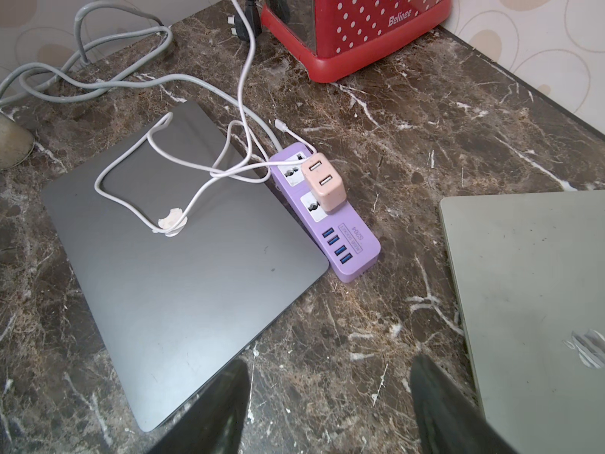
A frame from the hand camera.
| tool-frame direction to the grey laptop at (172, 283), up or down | down |
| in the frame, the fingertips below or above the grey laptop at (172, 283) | below |
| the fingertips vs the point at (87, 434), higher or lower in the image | higher |
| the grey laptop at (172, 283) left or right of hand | left |
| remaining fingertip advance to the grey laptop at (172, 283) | 14.5 cm |
